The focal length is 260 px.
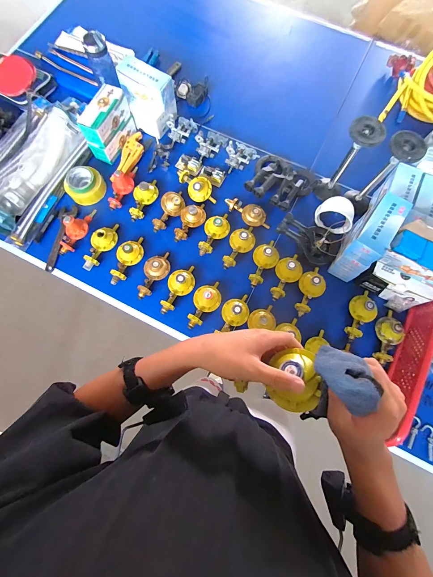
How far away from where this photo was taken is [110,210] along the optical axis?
926mm

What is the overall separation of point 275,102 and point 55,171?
89.1cm

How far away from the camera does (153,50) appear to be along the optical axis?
45.69 inches

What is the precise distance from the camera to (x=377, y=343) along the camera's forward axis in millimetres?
811

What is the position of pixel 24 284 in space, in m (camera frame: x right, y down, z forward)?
(-1.263, -0.025, 1.721)

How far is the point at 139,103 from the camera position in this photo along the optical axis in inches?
37.79

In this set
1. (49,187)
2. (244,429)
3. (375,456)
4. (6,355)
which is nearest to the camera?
(375,456)

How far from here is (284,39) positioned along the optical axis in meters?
1.20

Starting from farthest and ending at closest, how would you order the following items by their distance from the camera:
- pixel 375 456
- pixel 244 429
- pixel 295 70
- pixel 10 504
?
pixel 295 70 → pixel 244 429 → pixel 375 456 → pixel 10 504

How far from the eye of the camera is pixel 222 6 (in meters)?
1.33

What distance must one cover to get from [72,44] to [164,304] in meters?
1.40

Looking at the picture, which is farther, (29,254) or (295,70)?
(295,70)

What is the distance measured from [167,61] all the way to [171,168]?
0.62 m

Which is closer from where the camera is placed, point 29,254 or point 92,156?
point 29,254

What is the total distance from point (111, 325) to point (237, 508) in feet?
5.55

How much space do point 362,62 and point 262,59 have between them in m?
0.44

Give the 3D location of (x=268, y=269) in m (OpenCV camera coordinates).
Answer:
(0.169, -0.062, 0.859)

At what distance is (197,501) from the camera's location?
255 millimetres

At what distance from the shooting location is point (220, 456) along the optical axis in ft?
1.13

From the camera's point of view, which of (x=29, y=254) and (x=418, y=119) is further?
(x=418, y=119)

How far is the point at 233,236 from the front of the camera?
876 millimetres

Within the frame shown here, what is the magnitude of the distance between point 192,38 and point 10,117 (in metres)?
0.91

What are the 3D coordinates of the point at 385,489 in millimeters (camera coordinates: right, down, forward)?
(207, 245, 320)
